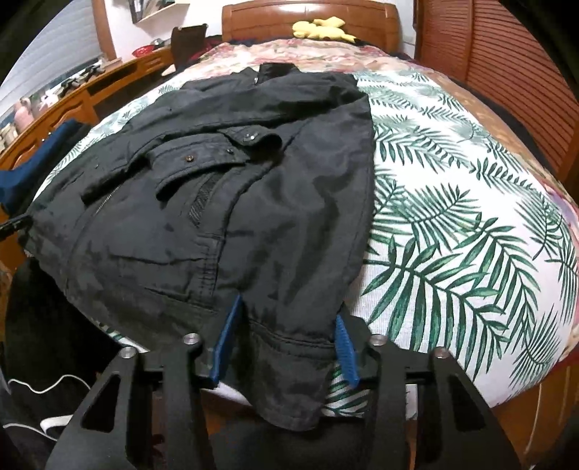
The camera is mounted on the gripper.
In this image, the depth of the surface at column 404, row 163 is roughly 211 millimeters.
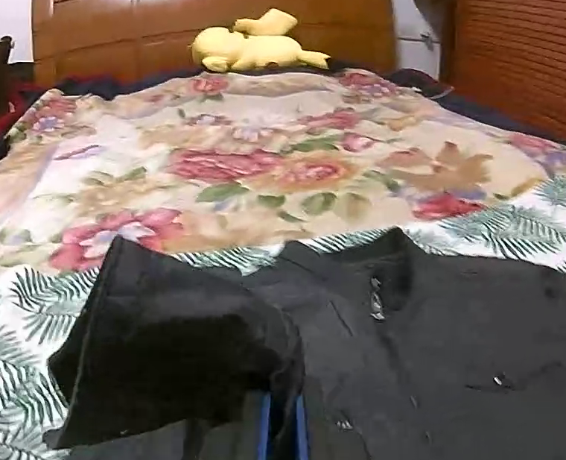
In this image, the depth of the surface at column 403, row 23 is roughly 1944 millimeters.
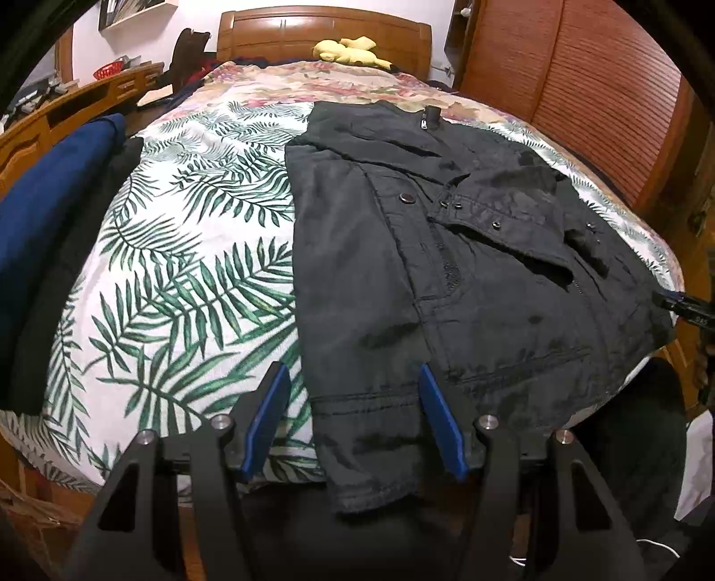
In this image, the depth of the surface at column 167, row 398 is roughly 109 millimeters.
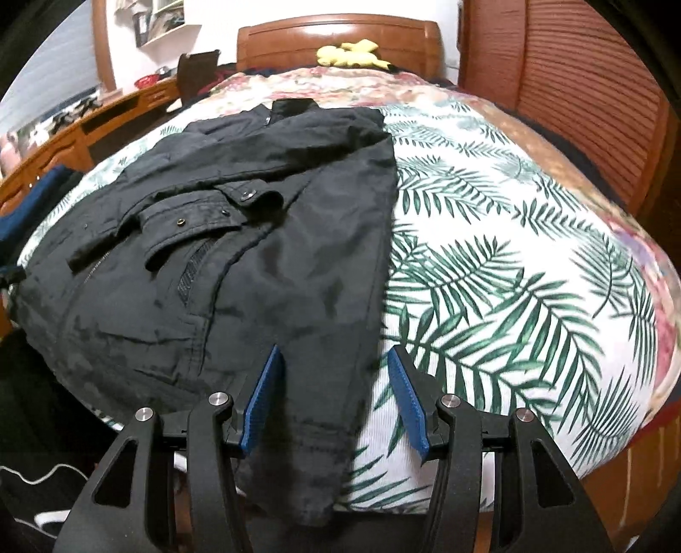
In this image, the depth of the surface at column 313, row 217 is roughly 211 millimeters.
